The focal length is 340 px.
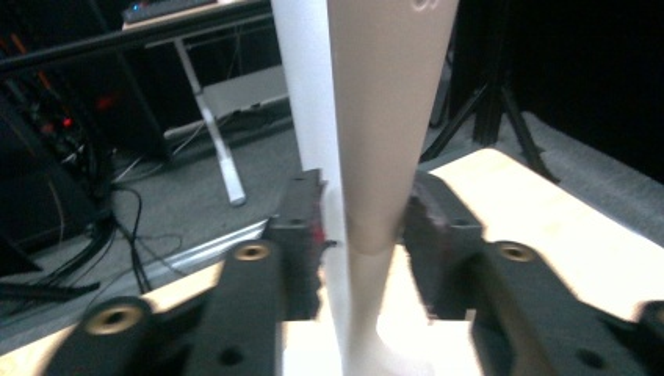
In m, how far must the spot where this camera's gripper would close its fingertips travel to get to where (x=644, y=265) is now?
0.470

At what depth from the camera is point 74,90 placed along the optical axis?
1.554m

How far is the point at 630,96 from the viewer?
1.214 m

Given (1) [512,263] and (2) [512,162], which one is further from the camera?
(2) [512,162]

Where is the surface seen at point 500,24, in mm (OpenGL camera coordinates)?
(635, 620, -1275)

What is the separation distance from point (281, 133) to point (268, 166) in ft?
0.940

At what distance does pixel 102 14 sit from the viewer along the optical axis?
1.174m

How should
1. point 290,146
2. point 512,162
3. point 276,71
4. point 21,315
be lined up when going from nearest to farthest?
point 512,162
point 21,315
point 276,71
point 290,146

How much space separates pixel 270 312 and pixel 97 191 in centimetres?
172.4

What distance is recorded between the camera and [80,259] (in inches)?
51.28

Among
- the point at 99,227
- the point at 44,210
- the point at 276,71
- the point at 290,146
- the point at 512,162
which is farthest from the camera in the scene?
the point at 290,146

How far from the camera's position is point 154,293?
459mm

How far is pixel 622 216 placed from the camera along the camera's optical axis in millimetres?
1237

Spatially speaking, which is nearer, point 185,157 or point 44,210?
point 44,210

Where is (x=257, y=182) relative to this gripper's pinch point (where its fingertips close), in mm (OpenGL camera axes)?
(-354, 35, -1461)

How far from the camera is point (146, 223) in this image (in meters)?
1.454

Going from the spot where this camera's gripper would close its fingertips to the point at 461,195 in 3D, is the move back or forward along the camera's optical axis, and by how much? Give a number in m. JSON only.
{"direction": "forward", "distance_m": 0.411}

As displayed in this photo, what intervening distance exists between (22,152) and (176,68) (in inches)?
31.98

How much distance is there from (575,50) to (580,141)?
1.260 ft

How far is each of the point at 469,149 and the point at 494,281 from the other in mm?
1762

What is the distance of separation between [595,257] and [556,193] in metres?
0.115

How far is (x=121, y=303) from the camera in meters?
0.062

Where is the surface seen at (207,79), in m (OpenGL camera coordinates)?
(-0.572, 0.501, -1.554)

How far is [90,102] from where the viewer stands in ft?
5.163

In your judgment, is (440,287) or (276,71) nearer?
(440,287)

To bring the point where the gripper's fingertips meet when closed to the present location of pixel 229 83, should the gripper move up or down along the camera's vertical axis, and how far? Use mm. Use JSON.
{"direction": "up", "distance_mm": 478}

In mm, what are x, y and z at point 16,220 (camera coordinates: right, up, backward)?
(-1182, -119, -1263)
